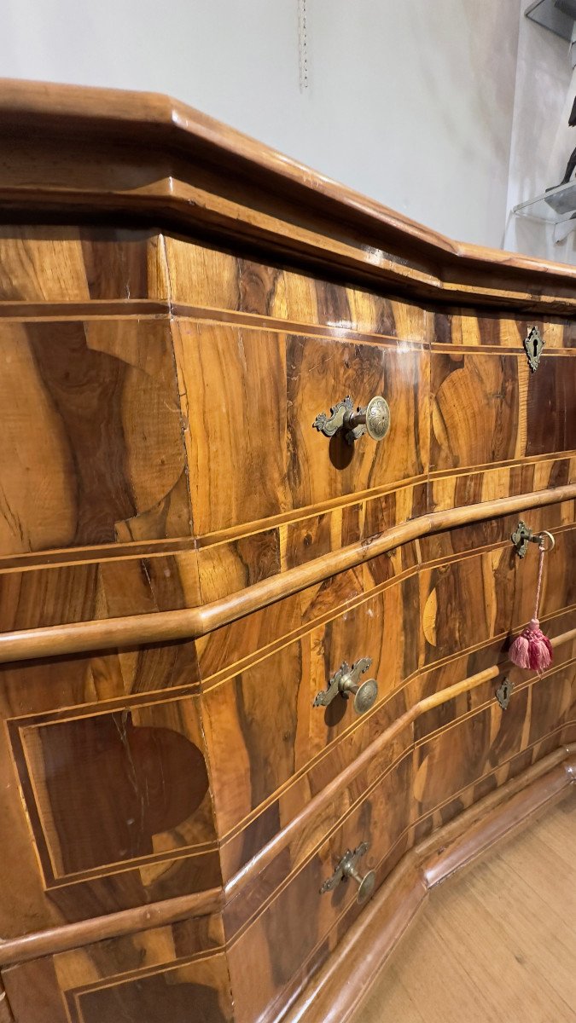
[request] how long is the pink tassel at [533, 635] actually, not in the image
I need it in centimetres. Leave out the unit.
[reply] 14.4
